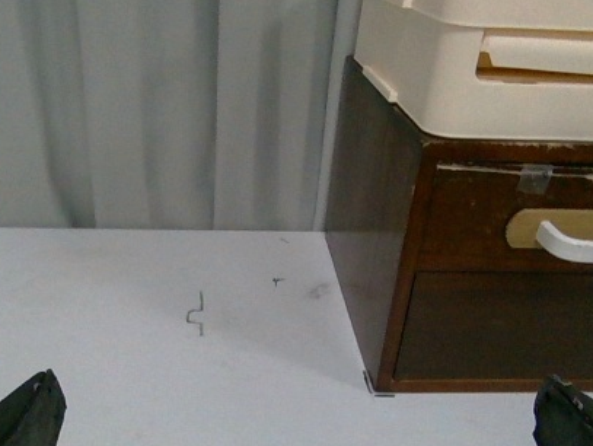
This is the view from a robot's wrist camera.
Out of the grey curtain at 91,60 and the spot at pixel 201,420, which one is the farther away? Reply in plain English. Ranking the grey curtain at 91,60 and the spot at pixel 201,420 by depth, the farther comes out as the grey curtain at 91,60.
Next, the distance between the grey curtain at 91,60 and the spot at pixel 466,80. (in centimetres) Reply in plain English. The vector from the grey curtain at 91,60 to the spot at pixel 466,80 has a length of 37.3 centimeters.
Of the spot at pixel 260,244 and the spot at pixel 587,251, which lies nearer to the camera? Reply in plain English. Looking at the spot at pixel 260,244 and the spot at pixel 587,251, what sits nearer the lens is the spot at pixel 587,251.
